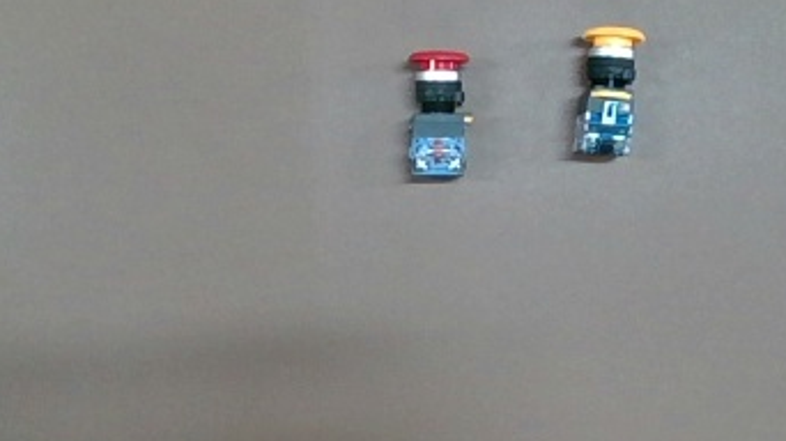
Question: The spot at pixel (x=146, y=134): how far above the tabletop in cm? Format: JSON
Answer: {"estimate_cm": 0.0}

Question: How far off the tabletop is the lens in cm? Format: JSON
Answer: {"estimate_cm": 59.3}

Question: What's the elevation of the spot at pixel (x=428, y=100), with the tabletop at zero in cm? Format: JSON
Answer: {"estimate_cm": 2.3}

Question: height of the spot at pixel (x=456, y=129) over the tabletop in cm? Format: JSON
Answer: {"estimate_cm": 2.8}

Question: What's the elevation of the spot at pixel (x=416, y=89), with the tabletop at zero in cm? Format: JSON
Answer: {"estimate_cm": 1.8}

